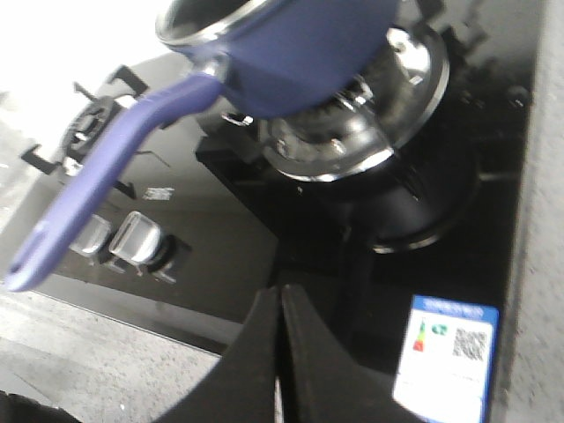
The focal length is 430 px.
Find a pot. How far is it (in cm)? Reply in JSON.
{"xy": [300, 45], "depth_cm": 25.1}
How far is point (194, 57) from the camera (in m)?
0.267
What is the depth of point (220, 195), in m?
0.430
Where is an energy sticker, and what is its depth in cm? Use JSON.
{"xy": [445, 348], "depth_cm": 23.6}
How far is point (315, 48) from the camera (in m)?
0.255
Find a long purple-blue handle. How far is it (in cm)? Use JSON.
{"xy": [98, 185], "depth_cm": 21.9}
